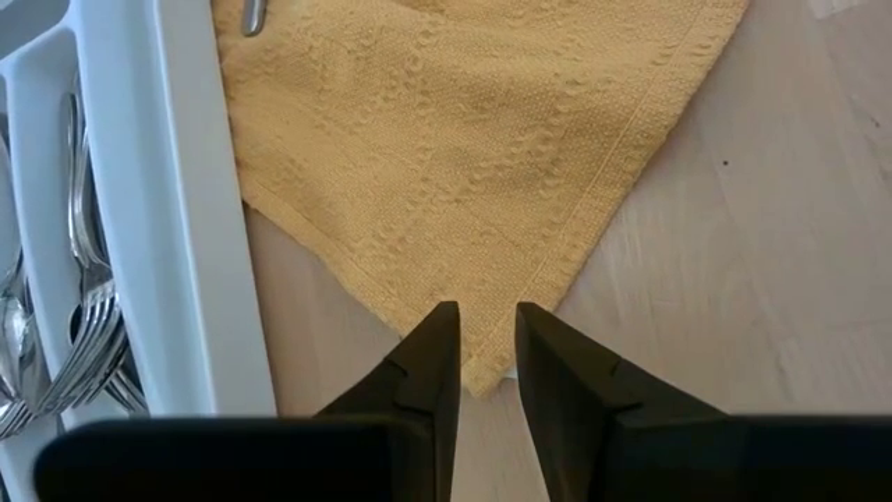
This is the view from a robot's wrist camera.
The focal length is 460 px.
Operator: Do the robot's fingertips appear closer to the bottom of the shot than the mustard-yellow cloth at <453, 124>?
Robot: yes
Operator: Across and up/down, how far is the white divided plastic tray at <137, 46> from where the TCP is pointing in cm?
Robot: left 19.4; up 7.4
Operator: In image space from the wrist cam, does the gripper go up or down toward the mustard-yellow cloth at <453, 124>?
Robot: up
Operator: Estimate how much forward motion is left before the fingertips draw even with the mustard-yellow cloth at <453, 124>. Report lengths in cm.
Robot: 11.1
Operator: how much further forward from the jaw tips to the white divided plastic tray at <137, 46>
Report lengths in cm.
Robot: 19.7
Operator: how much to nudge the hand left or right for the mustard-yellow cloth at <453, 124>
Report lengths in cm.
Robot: left 0.7
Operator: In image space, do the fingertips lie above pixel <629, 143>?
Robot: no
